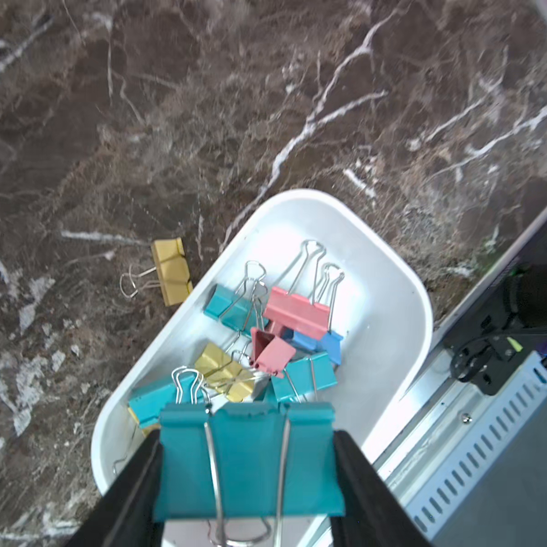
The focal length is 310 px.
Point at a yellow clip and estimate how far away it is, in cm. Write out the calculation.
Location: (220, 369)
Edge pixels: (200, 356), (250, 395)
Size in the image = sqrt((250 - 200)^2 + (395 - 356)^2) = 63 px
Actual size: about 5.1 cm
Distance from the camera = focal length * actual size / size in the image = 310 * 5.1 / 63 = 25.1 cm
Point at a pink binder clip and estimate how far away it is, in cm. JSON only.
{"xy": [296, 312], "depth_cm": 24.6}
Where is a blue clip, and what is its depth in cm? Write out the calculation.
Location: (245, 426)
Edge pixels: (162, 463), (334, 457)
Size in the image = sqrt((334 - 162)^2 + (463 - 457)^2) = 172 px
Actual size: about 4.5 cm
Distance from the camera = focal length * actual size / size in the image = 310 * 4.5 / 172 = 8.1 cm
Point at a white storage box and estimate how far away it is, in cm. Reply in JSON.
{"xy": [382, 320], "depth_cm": 27.6}
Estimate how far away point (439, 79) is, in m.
0.320
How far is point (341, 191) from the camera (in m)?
0.298
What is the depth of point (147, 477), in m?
0.070
